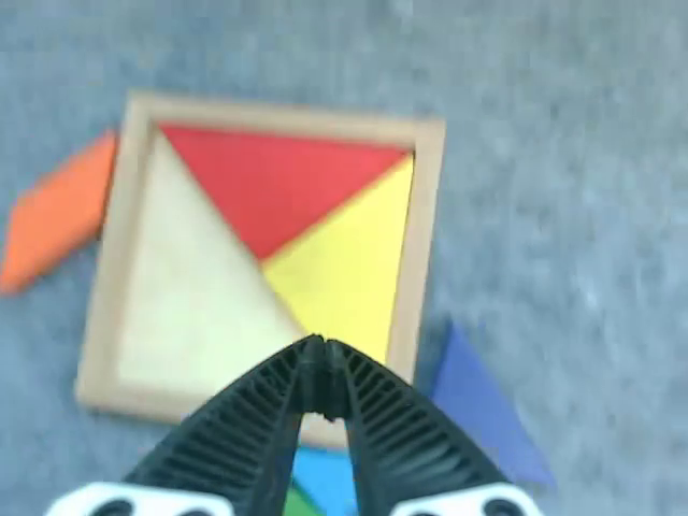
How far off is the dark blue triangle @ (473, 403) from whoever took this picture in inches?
Around 6.6 inches.
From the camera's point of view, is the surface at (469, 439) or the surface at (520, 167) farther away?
That would be the surface at (520, 167).
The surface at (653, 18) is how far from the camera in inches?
Maybe 7.2 inches.
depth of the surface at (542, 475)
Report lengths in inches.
The surface at (542, 475) sits about 6.6 inches away.
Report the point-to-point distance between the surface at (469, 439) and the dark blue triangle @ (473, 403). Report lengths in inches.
Just about 3.3 inches.
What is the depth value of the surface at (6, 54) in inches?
Roughly 7.9 inches.
